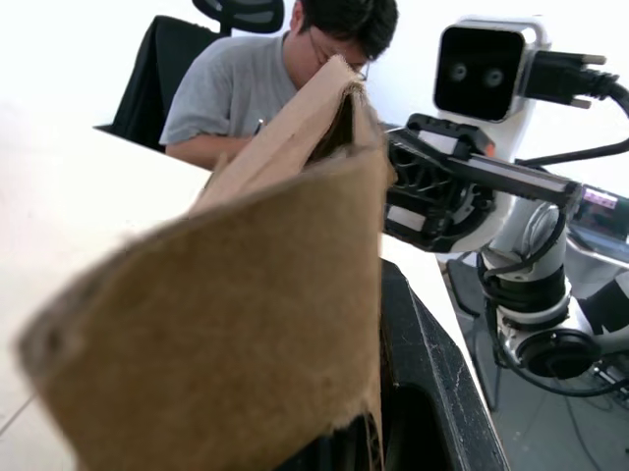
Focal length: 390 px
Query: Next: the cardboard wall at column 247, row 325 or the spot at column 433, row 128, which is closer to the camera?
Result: The cardboard wall at column 247, row 325.
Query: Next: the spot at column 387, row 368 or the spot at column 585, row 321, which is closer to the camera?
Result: The spot at column 387, row 368.
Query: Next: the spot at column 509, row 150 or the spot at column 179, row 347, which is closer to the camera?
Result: The spot at column 179, row 347.
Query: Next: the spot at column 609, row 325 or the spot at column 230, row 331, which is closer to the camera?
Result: The spot at column 230, row 331.
